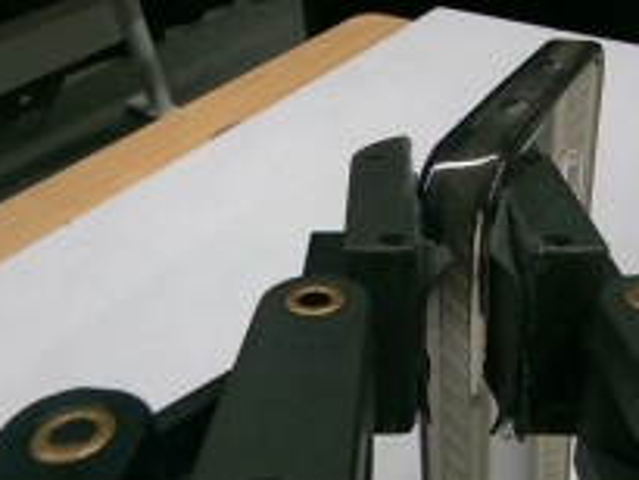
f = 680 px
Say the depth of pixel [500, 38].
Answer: The camera is 0.565 meters from pixel [500, 38].
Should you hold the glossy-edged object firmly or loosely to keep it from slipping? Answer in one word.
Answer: Firmly
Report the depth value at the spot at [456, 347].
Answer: Roughly 0.096 meters from the viewpoint.
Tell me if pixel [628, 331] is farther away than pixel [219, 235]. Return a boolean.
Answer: false
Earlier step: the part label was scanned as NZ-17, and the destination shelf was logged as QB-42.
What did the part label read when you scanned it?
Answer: The part label read NZ-17.
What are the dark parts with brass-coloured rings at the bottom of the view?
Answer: They are parts of your own gripper, with brass-coloured rings at the joints.
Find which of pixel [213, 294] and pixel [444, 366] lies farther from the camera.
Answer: That would be pixel [213, 294].
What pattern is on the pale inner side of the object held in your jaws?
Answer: Slanted ridges or stripes
